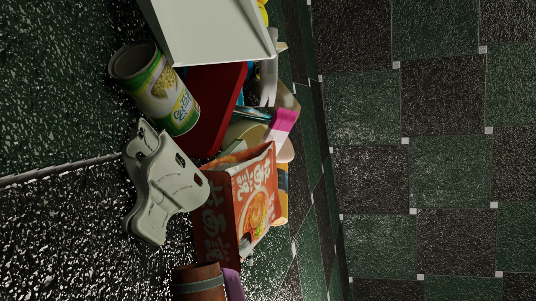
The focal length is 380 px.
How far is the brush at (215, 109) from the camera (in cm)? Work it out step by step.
Opposite edges: (222, 63), (189, 156)
Real size across the line of sight ≈ 14.8 cm
Apparent size = √((222 - 189)² + (156 - 63)²) = 99 px
Depth = focal length × real size / apparent size = 380 × 14.8 / 99 = 56.8 cm
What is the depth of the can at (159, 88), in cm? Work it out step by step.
Opposite edges: (122, 47), (191, 128)
Real size across the line of sight ≈ 13.9 cm
Apparent size = √((191 - 122)² + (128 - 47)²) = 106 px
Depth = focal length × real size / apparent size = 380 × 13.9 / 106 = 49.8 cm
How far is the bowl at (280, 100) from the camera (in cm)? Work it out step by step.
Opposite edges: (245, 97), (300, 105)
Real size across the line of sight ≈ 14.0 cm
Apparent size = √((300 - 245)² + (105 - 97)²) = 56 px
Depth = focal length × real size / apparent size = 380 × 14.0 / 56 = 95.0 cm
